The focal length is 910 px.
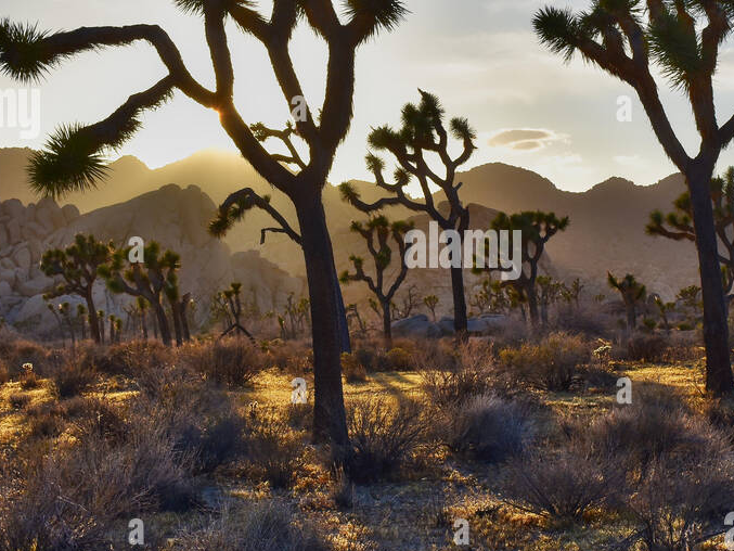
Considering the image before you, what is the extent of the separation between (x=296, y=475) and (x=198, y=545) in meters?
4.18

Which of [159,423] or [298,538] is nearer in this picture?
[298,538]

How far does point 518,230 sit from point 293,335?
65.7 ft

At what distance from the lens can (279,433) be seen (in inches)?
480

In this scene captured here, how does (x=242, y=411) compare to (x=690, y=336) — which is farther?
(x=690, y=336)

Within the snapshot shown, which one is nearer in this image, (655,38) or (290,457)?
(290,457)

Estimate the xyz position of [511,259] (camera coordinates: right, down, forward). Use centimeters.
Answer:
(543, -59, 3364)

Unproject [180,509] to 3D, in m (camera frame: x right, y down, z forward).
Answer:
(-1.84, 2.34, 9.23)

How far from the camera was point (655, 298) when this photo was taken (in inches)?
1951

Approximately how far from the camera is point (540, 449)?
31.9ft

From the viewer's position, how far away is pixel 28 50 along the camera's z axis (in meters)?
11.6

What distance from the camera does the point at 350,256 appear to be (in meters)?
37.6

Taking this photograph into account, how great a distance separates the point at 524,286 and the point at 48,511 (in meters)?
31.0

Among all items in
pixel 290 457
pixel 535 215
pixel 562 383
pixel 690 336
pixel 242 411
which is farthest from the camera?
pixel 535 215

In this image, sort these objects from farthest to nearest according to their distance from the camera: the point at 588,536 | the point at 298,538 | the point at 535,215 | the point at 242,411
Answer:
the point at 535,215 → the point at 242,411 → the point at 588,536 → the point at 298,538

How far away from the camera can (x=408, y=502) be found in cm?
943

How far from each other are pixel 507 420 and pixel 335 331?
2766 mm

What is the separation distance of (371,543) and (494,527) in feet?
3.92

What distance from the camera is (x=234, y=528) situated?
22.1ft

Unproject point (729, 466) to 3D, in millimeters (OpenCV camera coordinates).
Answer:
(3335, 1765, 8010)

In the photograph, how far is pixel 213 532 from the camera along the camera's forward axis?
660cm

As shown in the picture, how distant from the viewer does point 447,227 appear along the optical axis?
29459mm

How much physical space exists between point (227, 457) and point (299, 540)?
201 inches
